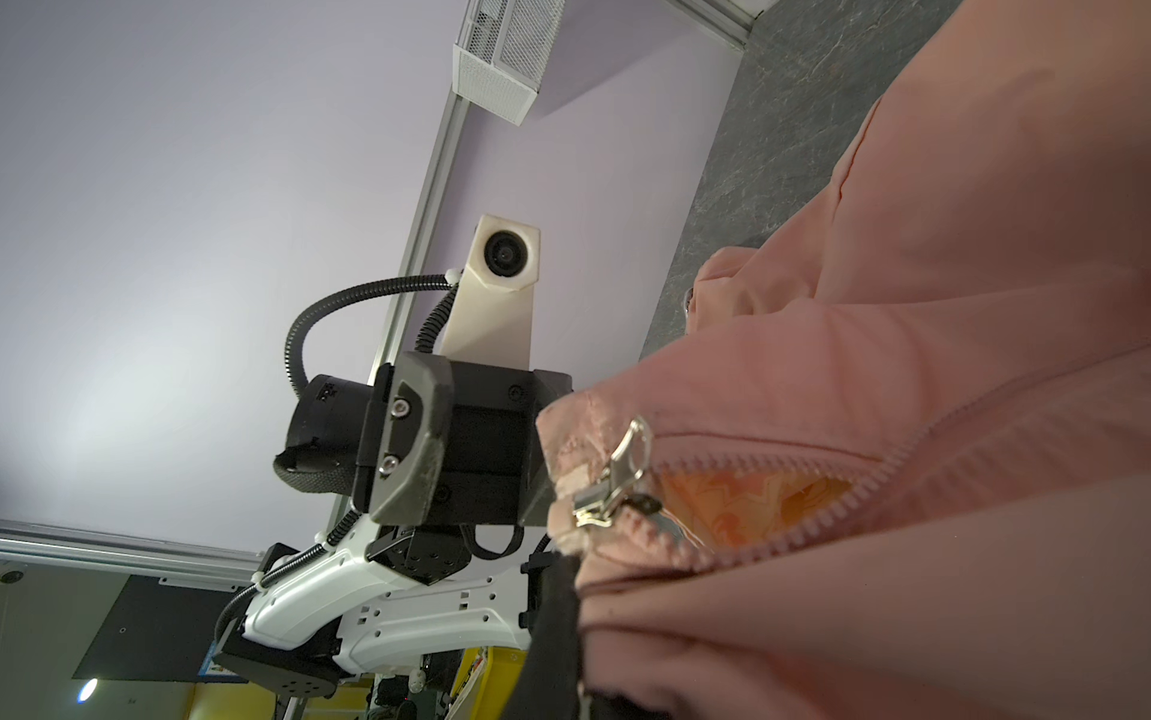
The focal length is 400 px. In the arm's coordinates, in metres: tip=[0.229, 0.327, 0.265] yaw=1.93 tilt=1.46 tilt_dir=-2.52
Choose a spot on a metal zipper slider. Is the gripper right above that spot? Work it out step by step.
Metal zipper slider: at (597, 501)
Going straight down, the gripper lands at: (1137, 668)
Gap right in the picture: about 0.020 m (measured parallel to the ground, though from here the point appears left of the landing spot)
Gap up in the picture: about 0.007 m
Picture right, in the arm's axes = (cos(yaw), sin(yaw)) = (cos(1.93), sin(1.93)) = (-0.352, 0.936)
Picture up, in the arm's axes = (-sin(yaw), cos(yaw)) = (-0.936, -0.352)
Move = gap right * picture right + gap up * picture up = 0.020 * (-0.352, 0.936) + 0.007 * (-0.936, -0.352) = (-0.014, 0.016) m
Target = tip + move = (0.229, 0.327) + (-0.014, 0.016) = (0.215, 0.343) m
Length of the move = sqrt((-0.014)^2 + 0.016^2) = 0.021 m
Lined up (within 0.02 m)? 0.021 >= 0.02, so no
